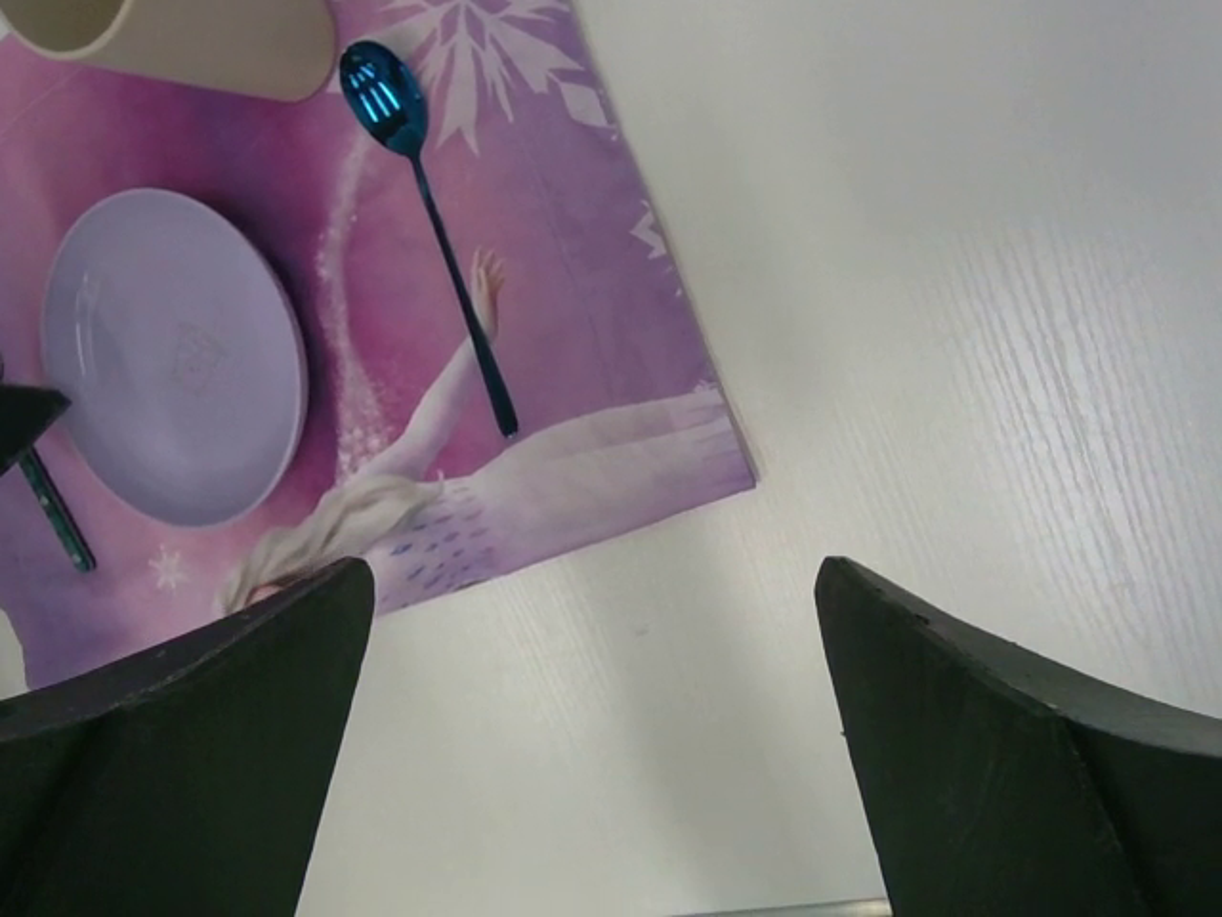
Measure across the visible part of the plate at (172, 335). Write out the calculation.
True size ~ 20.3 cm
Edge pixels: (118, 196), (231, 519)
Size in pixels = sqrt((231 - 118)**2 + (519 - 196)**2) = 342 px
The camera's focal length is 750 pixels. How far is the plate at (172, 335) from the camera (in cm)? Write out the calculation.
Depth = focal length * true size / size in pixels = 750 * 20.3 / 342 = 44.5 cm
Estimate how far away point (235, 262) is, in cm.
43.0
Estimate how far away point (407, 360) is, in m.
0.414
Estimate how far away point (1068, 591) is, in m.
0.333
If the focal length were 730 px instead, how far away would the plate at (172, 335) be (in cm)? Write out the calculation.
Depth = focal length * true size / size in pixels = 730 * 20.3 / 342 = 43.3 cm
